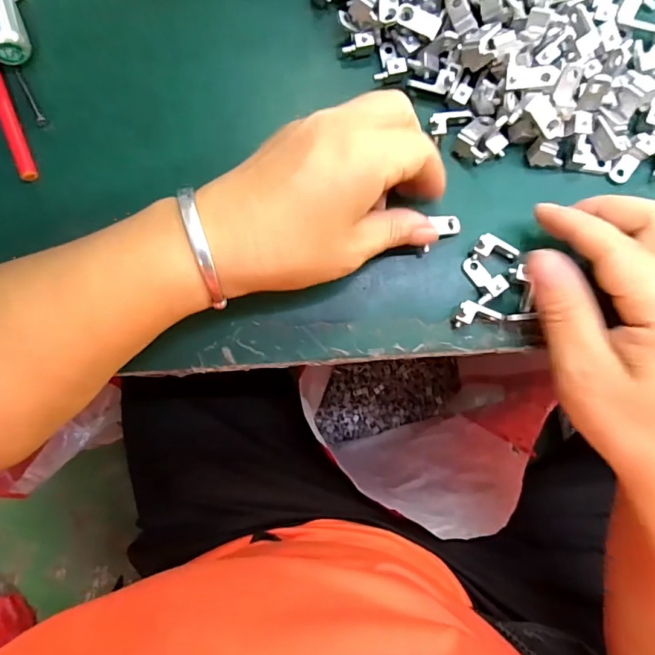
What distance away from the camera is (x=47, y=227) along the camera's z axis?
245 millimetres

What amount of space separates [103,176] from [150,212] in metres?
0.09

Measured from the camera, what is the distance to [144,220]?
0.19 meters

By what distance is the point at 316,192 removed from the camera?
178 millimetres

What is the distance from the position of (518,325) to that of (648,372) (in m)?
0.07

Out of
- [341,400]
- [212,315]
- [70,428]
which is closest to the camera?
[212,315]

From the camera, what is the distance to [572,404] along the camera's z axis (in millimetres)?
214

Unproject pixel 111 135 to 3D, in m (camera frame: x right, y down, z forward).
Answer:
(-0.124, -0.110, 0.249)

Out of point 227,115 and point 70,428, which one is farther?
point 70,428

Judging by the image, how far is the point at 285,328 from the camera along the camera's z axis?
249 millimetres

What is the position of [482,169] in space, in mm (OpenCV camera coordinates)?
(83, -85, 256)

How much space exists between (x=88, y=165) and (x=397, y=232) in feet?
0.58

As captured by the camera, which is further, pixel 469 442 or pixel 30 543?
pixel 30 543

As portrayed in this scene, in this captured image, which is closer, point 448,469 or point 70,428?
point 70,428

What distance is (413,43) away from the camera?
0.24m

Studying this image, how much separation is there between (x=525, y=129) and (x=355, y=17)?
0.11 meters

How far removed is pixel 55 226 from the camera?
24.6cm

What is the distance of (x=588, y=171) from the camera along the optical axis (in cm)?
25.3

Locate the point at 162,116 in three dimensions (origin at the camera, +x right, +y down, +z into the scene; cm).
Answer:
(-9.4, -12.0, 25.2)

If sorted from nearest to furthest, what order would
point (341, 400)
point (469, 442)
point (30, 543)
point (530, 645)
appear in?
point (530, 645), point (469, 442), point (341, 400), point (30, 543)

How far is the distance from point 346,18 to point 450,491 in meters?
0.43

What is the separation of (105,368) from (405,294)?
0.512 ft

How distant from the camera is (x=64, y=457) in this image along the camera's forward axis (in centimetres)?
44.5
